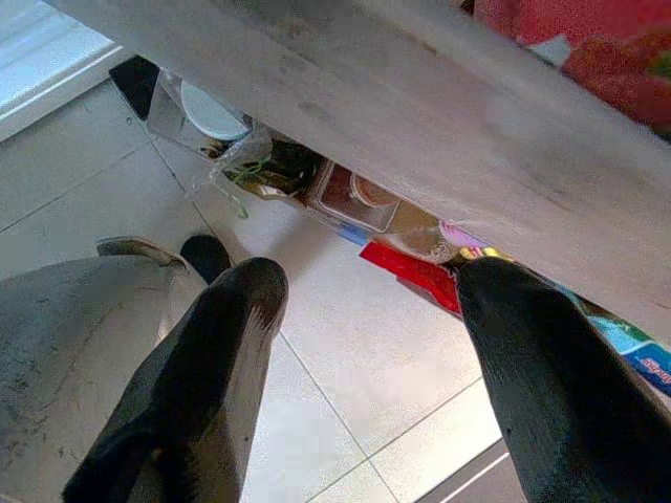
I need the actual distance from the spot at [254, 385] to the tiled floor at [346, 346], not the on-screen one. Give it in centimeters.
Looks like 59.7 cm.
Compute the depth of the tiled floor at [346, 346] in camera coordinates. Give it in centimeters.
About 66.0 cm from the camera.
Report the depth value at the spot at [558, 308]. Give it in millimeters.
I'd say 71 mm.
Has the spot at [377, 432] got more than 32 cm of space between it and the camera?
yep
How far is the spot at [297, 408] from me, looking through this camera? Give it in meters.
That's 0.660 m.
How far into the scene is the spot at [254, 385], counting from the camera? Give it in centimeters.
7.9 cm or so.
